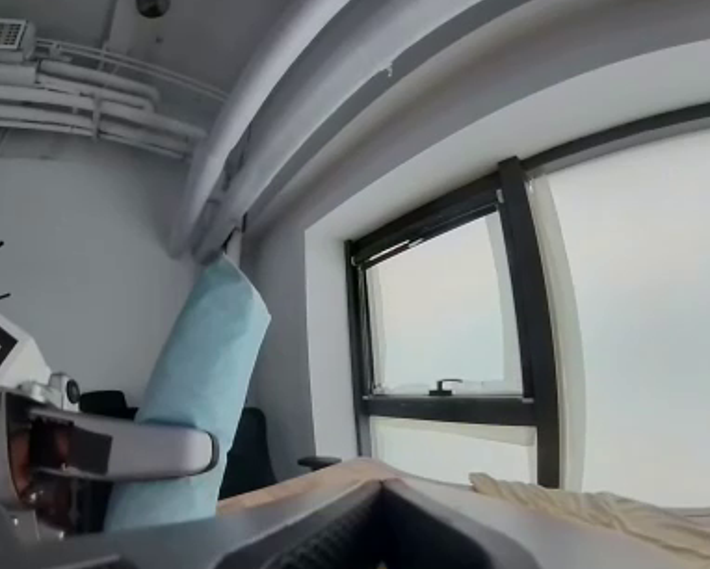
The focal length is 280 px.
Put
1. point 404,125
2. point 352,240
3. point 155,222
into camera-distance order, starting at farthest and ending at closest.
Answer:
point 155,222 → point 352,240 → point 404,125

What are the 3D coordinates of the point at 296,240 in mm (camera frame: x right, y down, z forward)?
(-314, -238, 1520)

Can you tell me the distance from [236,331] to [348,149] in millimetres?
1255

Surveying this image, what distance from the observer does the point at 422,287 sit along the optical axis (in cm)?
128.3

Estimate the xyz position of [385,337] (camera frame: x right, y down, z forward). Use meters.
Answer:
(0.158, 0.271, 1.416)

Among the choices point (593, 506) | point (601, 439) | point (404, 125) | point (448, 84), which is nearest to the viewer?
point (593, 506)

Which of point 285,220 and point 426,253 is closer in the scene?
point 426,253

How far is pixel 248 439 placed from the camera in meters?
1.163

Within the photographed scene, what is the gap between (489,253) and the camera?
1.056 m

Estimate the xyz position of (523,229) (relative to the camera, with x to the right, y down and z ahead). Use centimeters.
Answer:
(57.0, -20.6, 87.7)

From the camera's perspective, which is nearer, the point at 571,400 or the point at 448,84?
the point at 571,400

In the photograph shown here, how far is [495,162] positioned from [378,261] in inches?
27.90

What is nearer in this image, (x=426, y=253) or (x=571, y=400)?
(x=571, y=400)

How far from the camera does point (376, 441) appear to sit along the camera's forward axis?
4.279ft

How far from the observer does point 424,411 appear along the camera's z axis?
109.4 cm

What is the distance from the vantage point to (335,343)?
137.6 centimetres

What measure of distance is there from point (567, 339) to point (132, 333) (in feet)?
7.965

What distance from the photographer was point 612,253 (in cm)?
71.2

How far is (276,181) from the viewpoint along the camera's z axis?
155.1cm

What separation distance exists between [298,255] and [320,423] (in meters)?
0.844

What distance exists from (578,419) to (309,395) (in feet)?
3.575

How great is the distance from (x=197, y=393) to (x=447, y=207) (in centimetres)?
120.2

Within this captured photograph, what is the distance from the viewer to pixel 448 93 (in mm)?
883
